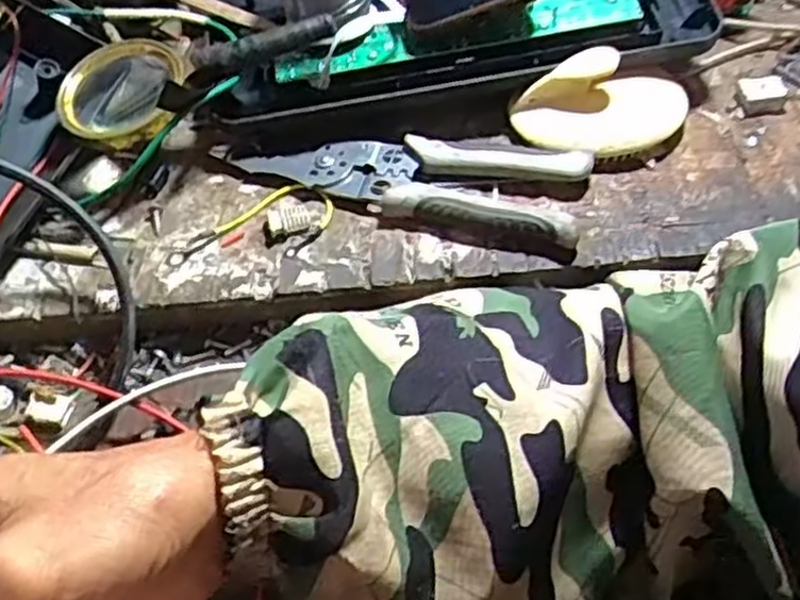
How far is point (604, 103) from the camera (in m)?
0.409
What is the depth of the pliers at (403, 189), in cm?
42.6
